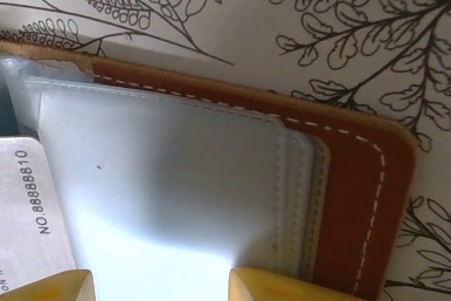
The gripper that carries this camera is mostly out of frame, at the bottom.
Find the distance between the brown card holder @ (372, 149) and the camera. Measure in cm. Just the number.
6.8

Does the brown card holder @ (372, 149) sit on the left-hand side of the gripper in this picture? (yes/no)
No.

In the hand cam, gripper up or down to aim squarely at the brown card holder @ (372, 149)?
up

